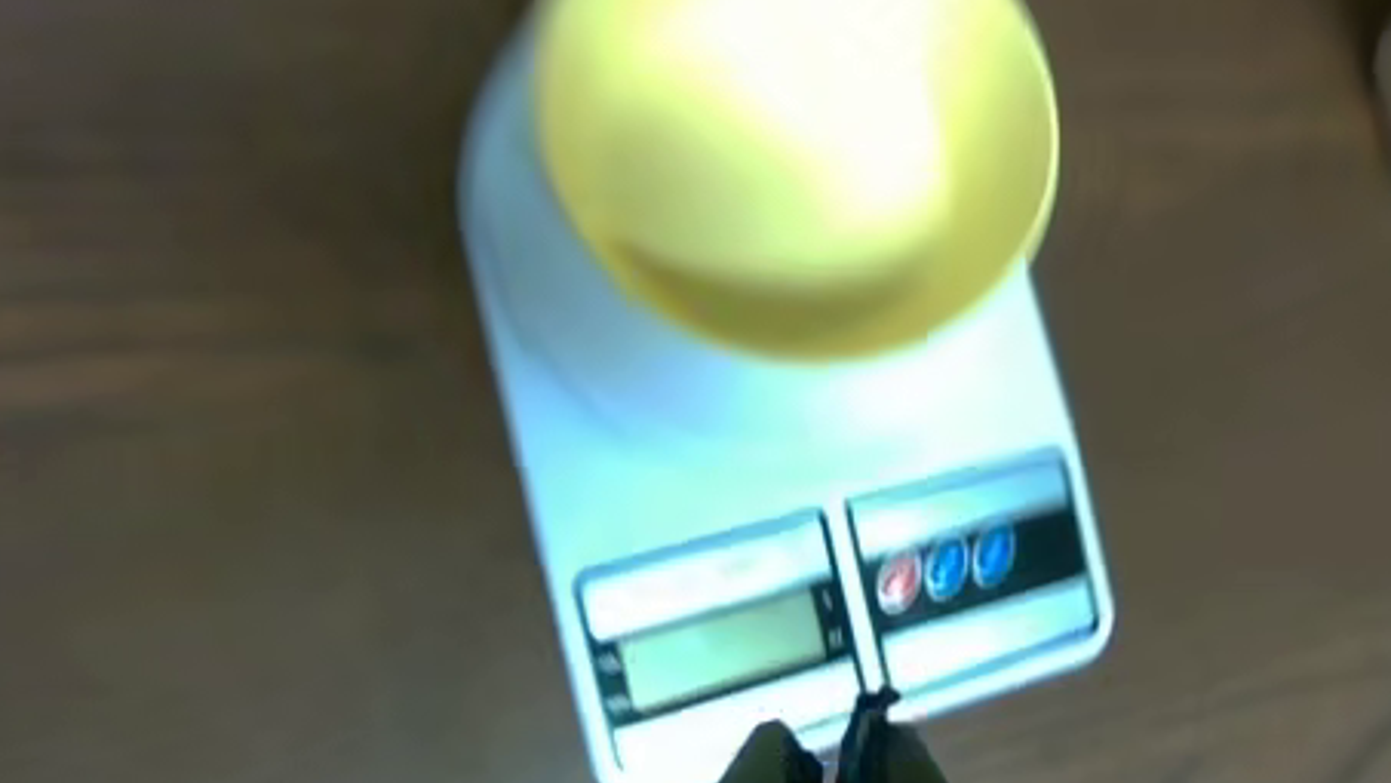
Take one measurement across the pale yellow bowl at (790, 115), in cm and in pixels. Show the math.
Physical span ≈ 11.7 cm
Opposite edges: (535, 119), (1057, 119)
Apparent span = 1057 - 535 = 522 px
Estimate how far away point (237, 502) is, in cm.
25.3
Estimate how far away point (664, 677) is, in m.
0.26
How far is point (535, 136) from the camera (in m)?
0.20
